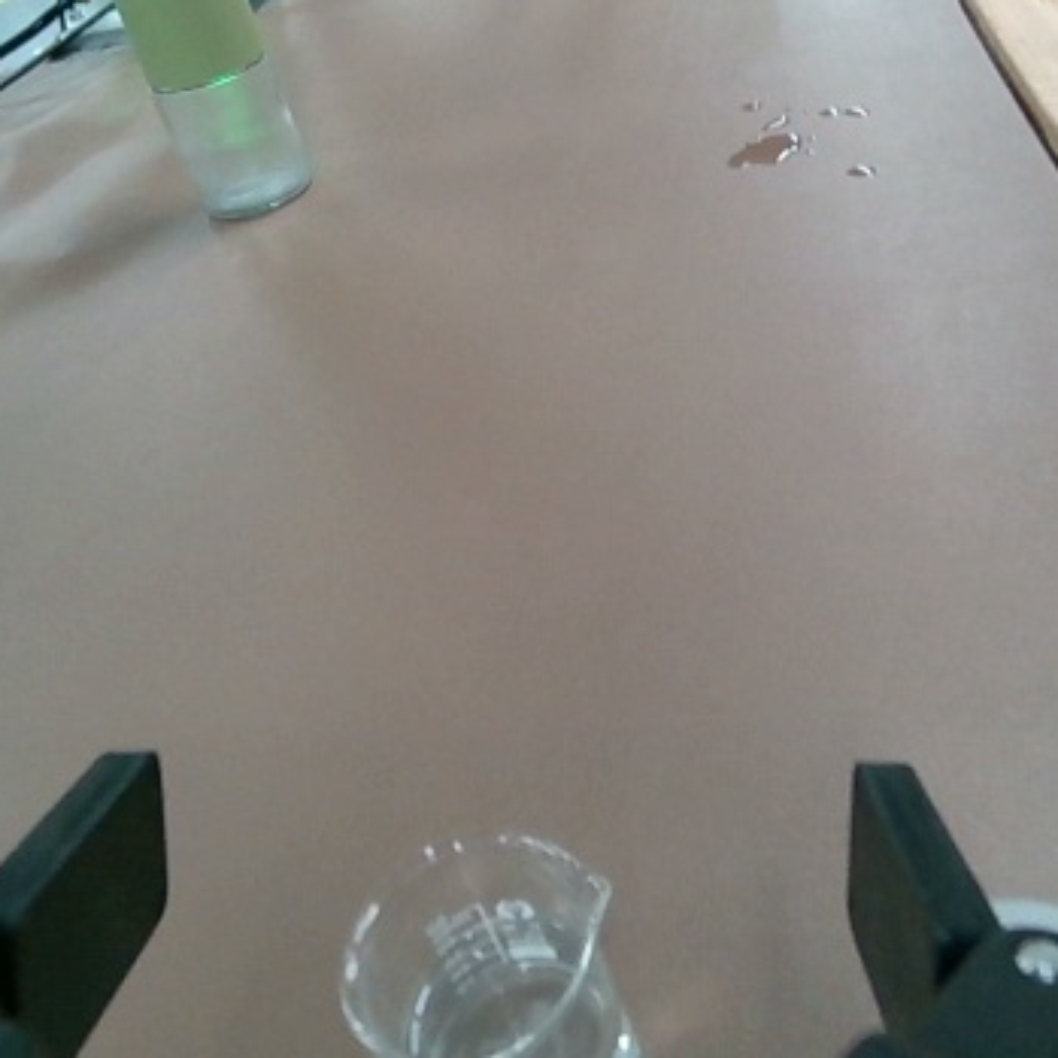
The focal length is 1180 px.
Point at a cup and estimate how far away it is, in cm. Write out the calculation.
Location: (234, 134)
Endpoints: (215, 83), (262, 211)
Apparent span = sqrt((262 - 215)**2 + (211 - 83)**2) = 136 px
Actual span ~ 7.8 cm
Distance = focal length * actual span / apparent span = 1180 * 7.8 / 136 = 67.7 cm
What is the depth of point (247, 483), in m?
0.462
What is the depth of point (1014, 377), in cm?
41.3
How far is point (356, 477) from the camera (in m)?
0.450
